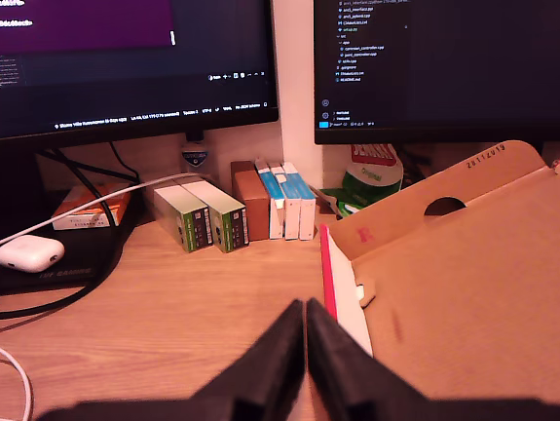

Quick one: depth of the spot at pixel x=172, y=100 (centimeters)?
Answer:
49 centimetres
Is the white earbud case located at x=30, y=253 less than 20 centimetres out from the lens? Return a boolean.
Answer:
false
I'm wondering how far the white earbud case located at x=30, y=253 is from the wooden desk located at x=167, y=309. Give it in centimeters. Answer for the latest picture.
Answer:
16 centimetres
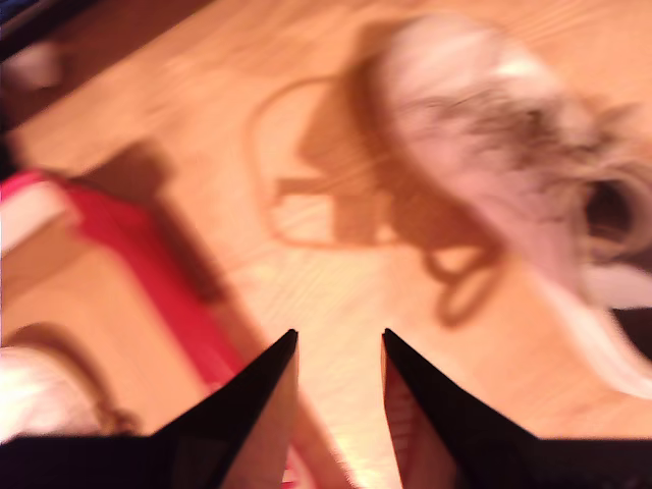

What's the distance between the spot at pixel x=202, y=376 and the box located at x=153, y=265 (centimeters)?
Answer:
7 centimetres
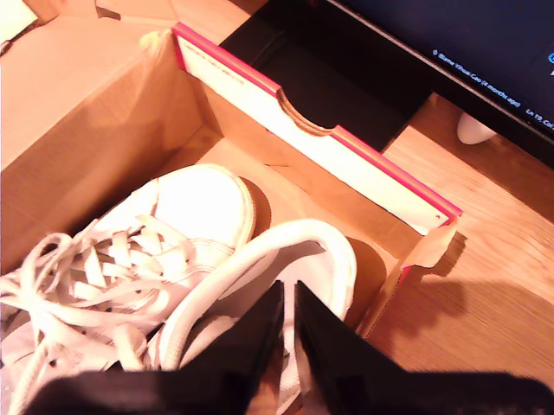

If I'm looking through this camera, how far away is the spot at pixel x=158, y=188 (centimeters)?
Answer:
29 centimetres
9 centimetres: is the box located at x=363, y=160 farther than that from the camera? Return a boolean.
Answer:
true
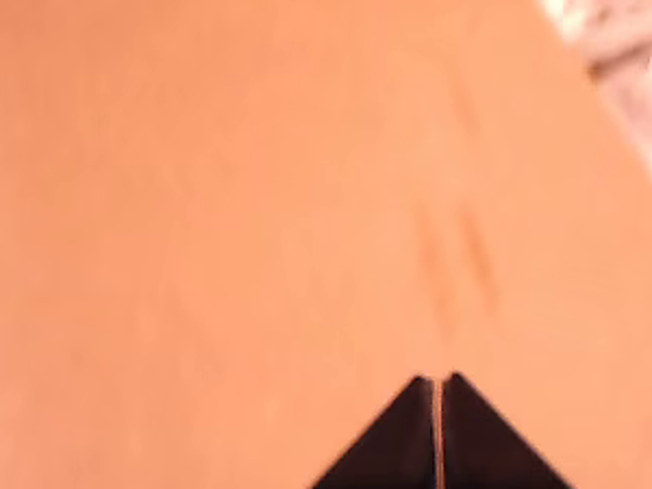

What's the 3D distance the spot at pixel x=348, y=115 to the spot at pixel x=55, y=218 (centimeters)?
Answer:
9 centimetres
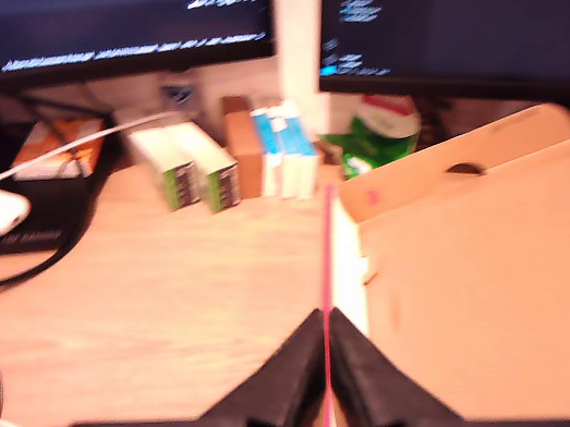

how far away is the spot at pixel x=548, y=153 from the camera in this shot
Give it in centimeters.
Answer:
39 centimetres
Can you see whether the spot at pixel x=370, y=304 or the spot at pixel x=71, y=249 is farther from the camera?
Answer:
the spot at pixel x=71, y=249
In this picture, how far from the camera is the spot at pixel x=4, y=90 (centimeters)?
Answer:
44 centimetres
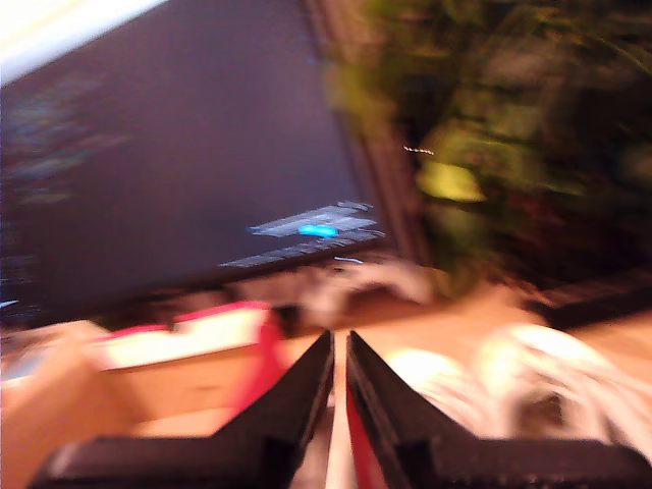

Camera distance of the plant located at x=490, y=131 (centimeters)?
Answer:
39 centimetres
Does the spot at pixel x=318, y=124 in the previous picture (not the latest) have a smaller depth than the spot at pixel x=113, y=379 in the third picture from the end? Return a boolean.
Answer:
false
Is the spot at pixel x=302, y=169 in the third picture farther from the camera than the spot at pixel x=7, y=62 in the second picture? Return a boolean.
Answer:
false
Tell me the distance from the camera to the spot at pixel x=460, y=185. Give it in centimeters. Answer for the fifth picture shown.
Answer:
42 centimetres
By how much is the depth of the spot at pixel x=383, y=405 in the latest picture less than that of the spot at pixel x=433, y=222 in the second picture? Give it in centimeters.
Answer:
23 centimetres
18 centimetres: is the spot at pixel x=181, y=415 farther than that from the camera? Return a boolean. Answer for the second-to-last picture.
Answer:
true
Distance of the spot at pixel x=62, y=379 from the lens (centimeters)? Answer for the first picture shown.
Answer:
33 centimetres
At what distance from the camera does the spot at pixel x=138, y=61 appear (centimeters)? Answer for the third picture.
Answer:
25 centimetres
